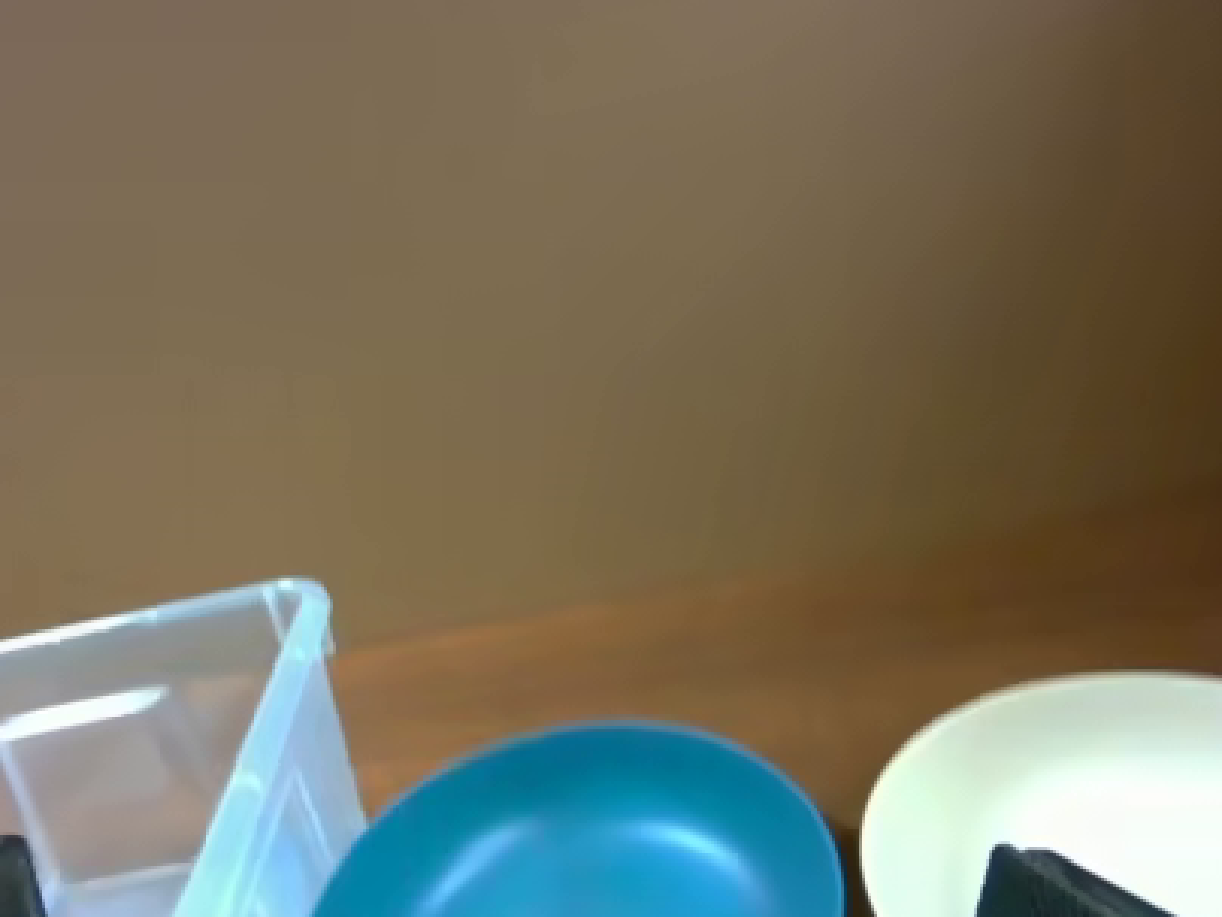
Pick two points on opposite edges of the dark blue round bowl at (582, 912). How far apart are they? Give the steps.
Real size ≈ 19.6 cm
Edge pixels: (322, 900), (842, 900)
Size in the image = 842 - 322 = 520 px
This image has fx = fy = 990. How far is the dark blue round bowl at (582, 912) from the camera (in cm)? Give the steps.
Distance = focal length * real size / size in the image = 990 * 19.6 / 520 = 37.3 cm
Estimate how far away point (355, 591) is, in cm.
65.7
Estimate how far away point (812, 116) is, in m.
0.532
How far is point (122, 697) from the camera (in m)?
0.473
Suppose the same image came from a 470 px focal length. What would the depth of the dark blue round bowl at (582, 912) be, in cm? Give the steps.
Distance = focal length * real size / size in the image = 470 * 19.6 / 520 = 17.7 cm
